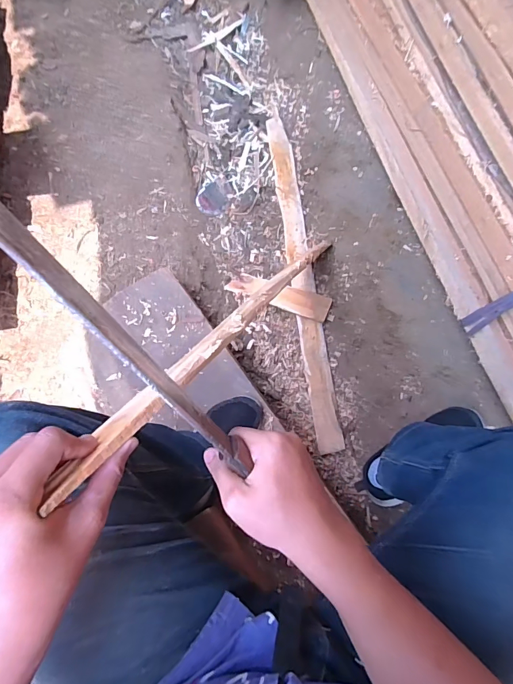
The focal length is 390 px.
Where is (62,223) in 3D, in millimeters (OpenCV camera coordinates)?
(-490, -301, 995)

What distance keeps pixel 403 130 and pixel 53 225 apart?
0.838 m

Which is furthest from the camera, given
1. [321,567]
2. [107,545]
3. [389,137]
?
[389,137]

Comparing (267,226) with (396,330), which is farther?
(267,226)

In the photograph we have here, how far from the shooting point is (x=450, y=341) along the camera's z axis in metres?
0.807

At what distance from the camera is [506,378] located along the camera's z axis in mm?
668

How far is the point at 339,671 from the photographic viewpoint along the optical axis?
0.373 metres

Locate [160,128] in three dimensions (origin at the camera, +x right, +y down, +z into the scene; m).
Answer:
(-0.250, -0.558, 1.026)

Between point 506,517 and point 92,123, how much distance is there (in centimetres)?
122.5

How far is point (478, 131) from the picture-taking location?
25.08 inches

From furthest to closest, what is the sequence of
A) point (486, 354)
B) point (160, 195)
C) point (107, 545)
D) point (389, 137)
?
point (160, 195) > point (389, 137) > point (486, 354) > point (107, 545)

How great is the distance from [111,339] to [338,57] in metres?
0.936

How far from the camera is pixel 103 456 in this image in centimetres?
25.0

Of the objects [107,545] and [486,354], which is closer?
[107,545]

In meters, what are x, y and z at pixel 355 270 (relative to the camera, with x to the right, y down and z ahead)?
(0.231, -0.168, 0.920)

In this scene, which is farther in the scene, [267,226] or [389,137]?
[267,226]

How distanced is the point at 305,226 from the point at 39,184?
695 mm

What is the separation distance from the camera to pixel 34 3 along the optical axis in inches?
45.70

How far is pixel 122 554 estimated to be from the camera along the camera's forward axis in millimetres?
346

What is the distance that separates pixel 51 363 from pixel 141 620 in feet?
2.295

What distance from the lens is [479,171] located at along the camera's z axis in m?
0.657

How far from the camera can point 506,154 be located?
1.936ft

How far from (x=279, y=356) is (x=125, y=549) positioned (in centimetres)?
64.5
